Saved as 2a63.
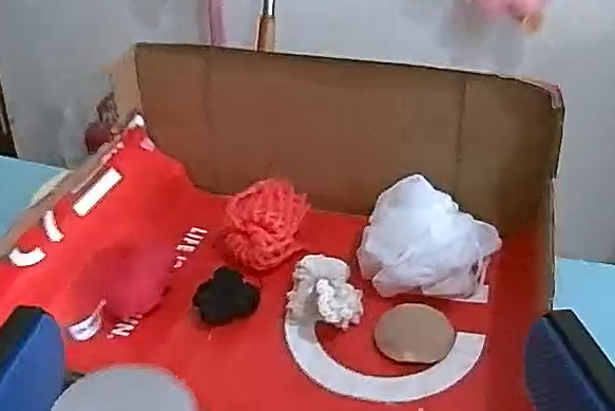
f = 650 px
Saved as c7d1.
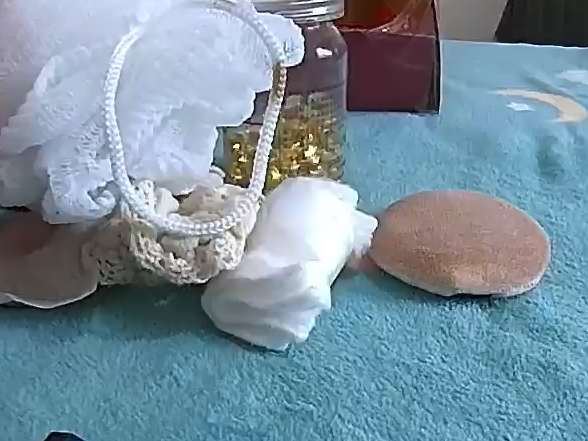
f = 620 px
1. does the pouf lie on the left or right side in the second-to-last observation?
right
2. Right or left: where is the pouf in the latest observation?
left
